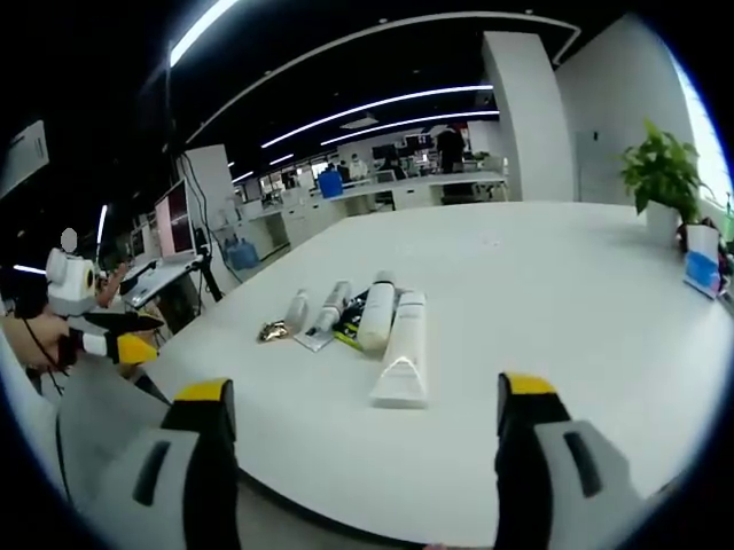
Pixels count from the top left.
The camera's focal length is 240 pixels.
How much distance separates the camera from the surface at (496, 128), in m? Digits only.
3.979
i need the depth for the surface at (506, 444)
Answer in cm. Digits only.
6.0
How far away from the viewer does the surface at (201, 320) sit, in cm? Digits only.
51.7
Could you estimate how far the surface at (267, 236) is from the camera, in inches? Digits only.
150.1
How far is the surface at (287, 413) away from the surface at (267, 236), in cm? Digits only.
397.3
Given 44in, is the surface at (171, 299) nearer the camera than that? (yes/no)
no
